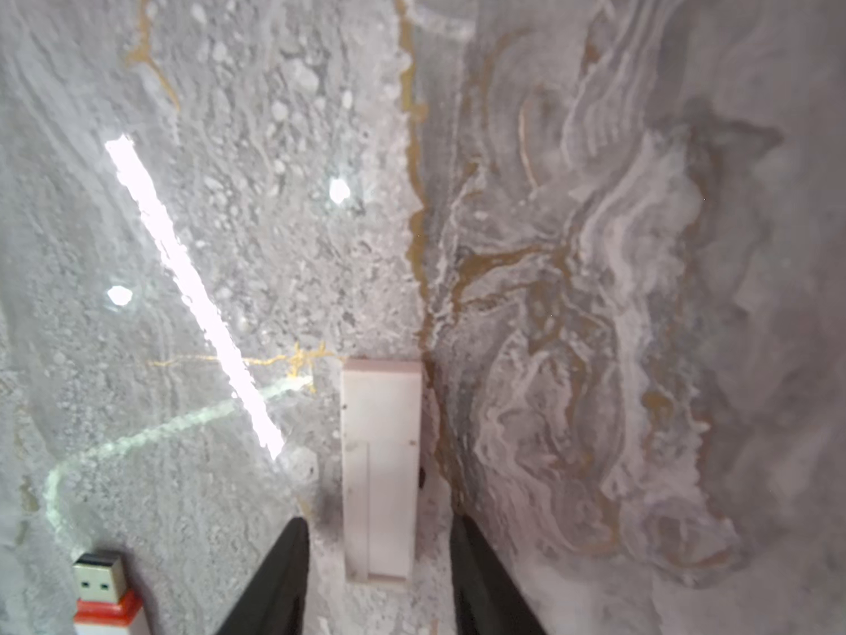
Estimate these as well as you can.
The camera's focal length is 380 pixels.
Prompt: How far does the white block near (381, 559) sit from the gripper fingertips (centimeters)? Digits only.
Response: 0.6

